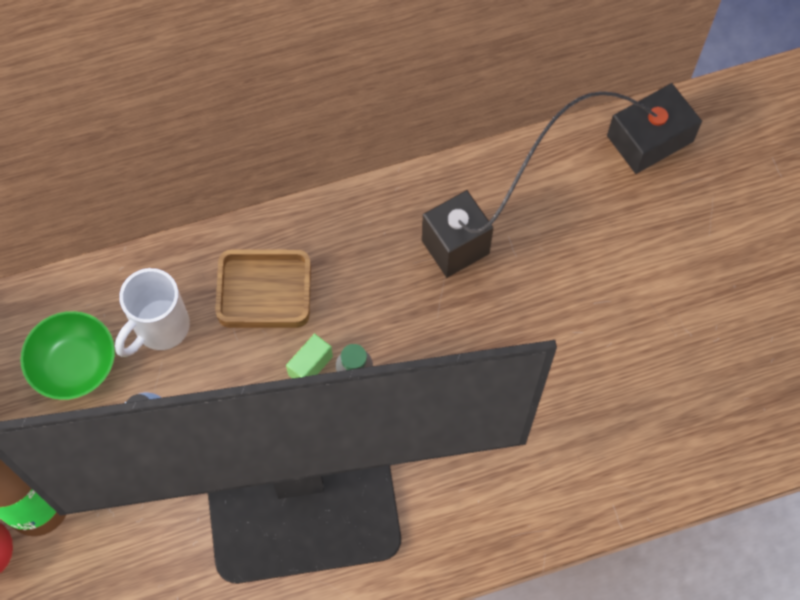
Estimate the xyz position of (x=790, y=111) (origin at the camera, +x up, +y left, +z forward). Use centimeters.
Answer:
(25.3, -52.4, 179.1)

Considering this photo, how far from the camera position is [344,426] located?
131.6 centimetres

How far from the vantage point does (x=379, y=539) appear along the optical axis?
1566 millimetres

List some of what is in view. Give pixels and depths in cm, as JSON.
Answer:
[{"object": "block", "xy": [310, 358], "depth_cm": 161.7}, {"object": "tray", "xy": [263, 289], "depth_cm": 169.2}]

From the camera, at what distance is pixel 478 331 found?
5.491ft

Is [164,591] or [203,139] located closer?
[164,591]

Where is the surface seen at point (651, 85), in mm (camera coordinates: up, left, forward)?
(390, -457, 2426)

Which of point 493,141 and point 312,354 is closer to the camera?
point 312,354

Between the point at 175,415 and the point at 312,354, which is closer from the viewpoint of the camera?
the point at 175,415

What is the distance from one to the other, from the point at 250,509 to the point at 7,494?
296mm

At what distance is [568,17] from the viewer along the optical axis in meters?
2.116

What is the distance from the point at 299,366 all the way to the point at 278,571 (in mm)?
244

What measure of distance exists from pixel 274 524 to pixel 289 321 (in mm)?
252

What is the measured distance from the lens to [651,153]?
5.633ft

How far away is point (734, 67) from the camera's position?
1.817 metres

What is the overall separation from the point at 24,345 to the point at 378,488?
18.41 inches

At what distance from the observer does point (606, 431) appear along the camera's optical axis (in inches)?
63.98

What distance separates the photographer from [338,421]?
1.298 meters
